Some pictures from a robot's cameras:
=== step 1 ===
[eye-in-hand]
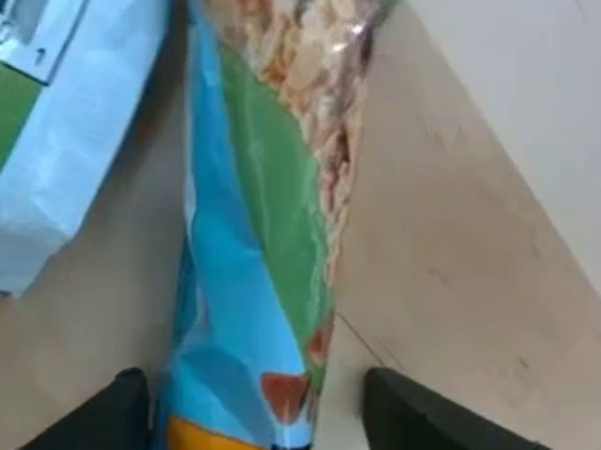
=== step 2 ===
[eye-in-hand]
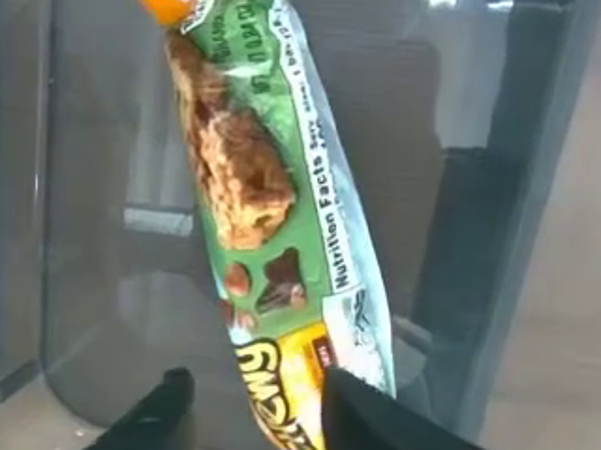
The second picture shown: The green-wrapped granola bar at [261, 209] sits 4.2 cm from the gripper's fingertips.
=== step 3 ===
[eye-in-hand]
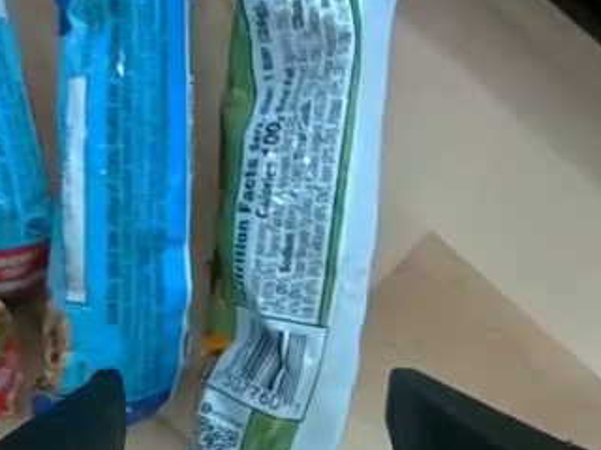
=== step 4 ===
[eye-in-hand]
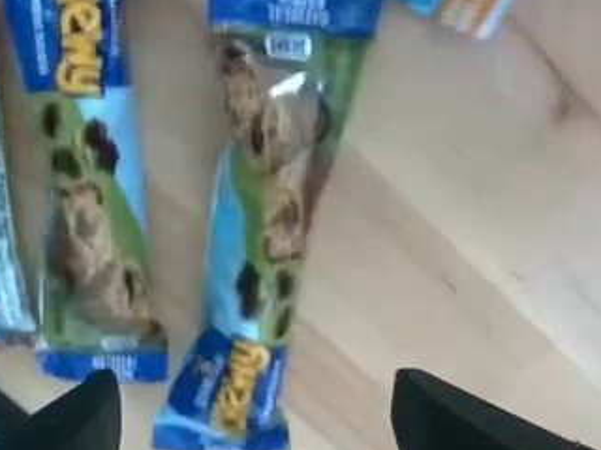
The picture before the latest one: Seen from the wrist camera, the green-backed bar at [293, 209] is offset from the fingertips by 0.5 cm to the right.
